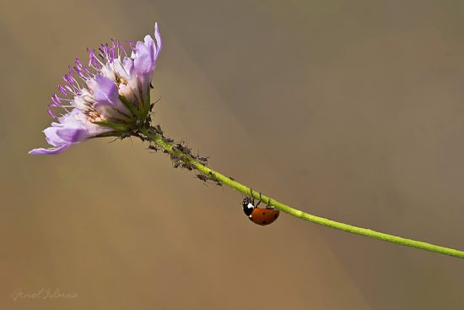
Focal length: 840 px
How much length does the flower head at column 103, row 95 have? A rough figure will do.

3 cm

